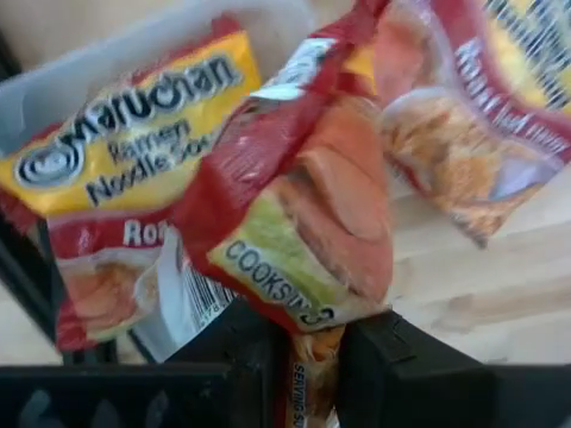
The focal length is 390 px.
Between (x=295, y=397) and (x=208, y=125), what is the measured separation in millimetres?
111

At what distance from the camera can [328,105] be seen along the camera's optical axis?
3.30 inches

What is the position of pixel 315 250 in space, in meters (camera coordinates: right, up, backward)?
(0.005, -0.007, -0.072)

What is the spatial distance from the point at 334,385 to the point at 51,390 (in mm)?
63

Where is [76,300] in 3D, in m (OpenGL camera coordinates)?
(-0.098, -0.040, -0.173)

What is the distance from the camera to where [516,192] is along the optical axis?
0.682 ft

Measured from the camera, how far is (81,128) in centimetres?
14.6

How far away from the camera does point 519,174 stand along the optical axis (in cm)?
20.5

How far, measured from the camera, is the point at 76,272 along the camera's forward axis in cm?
16.9

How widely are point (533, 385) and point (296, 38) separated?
180mm

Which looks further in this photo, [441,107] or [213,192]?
[441,107]

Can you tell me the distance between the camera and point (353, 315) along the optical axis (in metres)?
0.075

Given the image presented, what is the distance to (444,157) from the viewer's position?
0.633 ft

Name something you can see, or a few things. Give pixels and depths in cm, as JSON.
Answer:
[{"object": "red packet", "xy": [289, 226], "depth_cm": 7.0}]

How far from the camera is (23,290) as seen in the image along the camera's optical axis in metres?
0.226

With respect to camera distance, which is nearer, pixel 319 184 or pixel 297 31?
pixel 319 184

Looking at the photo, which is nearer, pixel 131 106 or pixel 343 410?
pixel 343 410

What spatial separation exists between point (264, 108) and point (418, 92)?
11.3cm
